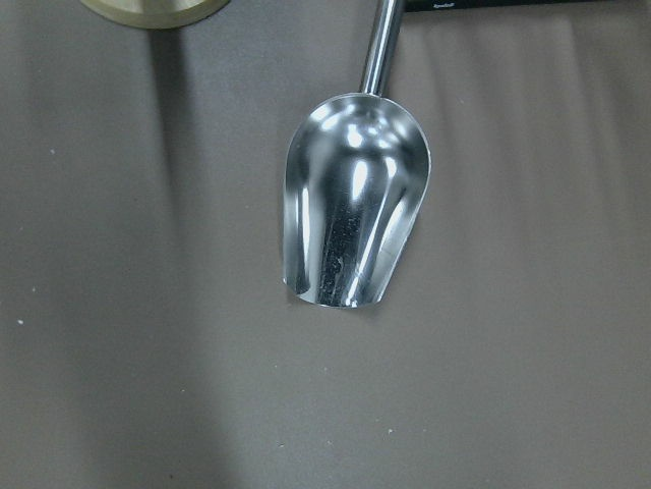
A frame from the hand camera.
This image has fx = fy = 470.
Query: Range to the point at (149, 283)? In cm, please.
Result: 33.1 centimetres.
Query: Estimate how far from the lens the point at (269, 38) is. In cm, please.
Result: 34.7 centimetres.
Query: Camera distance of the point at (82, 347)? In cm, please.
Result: 32.4 centimetres.
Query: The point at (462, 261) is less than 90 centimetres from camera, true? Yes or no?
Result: Yes.
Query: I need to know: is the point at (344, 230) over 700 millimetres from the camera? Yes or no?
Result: No.
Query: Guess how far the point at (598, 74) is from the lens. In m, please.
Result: 0.374 metres.
